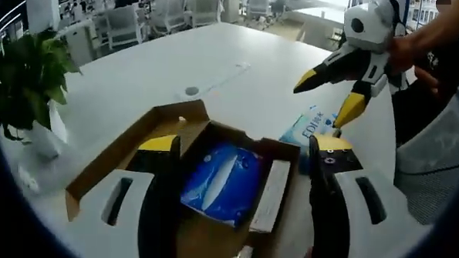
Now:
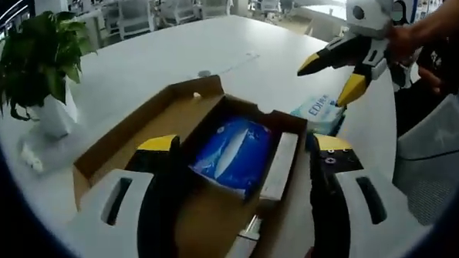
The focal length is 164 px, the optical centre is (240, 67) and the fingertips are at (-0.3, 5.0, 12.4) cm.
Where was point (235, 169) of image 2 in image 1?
[224, 200]
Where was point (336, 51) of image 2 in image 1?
[334, 66]
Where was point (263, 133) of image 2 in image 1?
[253, 160]
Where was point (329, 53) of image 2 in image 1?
[326, 68]
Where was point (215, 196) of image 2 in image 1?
[204, 227]
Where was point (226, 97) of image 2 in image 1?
[212, 123]
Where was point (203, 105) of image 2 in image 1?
[189, 130]
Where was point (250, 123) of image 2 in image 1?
[238, 150]
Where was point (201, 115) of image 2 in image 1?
[186, 144]
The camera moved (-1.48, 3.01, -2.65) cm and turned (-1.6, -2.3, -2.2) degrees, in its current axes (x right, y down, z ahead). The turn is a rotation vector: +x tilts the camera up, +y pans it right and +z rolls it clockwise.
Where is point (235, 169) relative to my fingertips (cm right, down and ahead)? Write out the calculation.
In image 1: (224, 200)
Lens distortion: too large to triangulate
Estimated depth ≈ 19.2 cm
Right of the camera ≈ -0.6 cm
Down from the camera ≈ 13.9 cm
From the fingertips = (right, down, depth) − fingertips = (-0.6, 13.9, 19.2) − (-0.3, 5.0, 12.4) = (-0.3, 8.9, 6.8) cm
Would the fingertips close on that exact spot? no
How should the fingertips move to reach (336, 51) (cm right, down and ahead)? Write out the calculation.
In image 1: (334, 66)
Lens distortion: too large to triangulate
Estimated depth ≈ 23.4 cm
Right of the camera ≈ 15.8 cm
Down from the camera ≈ -2.7 cm
From the fingertips = (right, down, depth) − fingertips = (15.8, -2.7, 23.4) − (-0.3, 5.0, 12.4) = (16.1, -7.7, 11.0) cm
Would the fingertips close on that exact spot? no
